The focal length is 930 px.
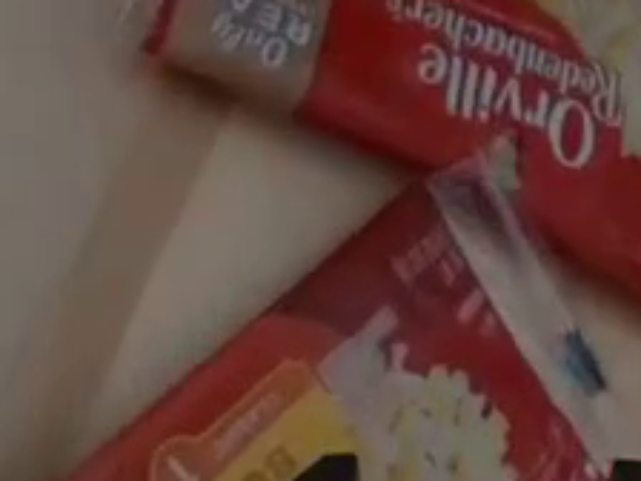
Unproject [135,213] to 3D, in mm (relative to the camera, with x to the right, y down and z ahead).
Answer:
(-33, -5, 174)

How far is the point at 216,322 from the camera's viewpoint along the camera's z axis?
0.178m

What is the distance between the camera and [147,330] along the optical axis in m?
0.171

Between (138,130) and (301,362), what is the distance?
0.172 feet

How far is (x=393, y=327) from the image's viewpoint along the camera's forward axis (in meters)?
0.189

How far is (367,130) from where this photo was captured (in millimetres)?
191

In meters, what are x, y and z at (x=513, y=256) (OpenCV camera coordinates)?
(0.044, 0.004, 0.206)

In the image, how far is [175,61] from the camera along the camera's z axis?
17.5 cm

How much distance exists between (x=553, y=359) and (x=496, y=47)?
0.239ft

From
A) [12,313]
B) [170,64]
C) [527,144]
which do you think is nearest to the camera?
[12,313]

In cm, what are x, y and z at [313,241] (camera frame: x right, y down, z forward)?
(-0.1, 0.1, 19.3)

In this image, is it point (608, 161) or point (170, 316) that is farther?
point (608, 161)

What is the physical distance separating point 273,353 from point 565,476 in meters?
0.077

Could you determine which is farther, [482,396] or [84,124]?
[482,396]

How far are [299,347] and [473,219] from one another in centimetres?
5.2

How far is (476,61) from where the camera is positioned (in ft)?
0.694

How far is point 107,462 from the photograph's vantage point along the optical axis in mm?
154

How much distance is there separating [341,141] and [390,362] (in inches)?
1.89

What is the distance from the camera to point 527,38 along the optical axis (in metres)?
0.221

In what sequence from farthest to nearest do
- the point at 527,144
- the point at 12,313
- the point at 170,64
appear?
1. the point at 527,144
2. the point at 170,64
3. the point at 12,313

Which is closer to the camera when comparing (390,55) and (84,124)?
(84,124)

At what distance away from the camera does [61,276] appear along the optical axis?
0.541 feet
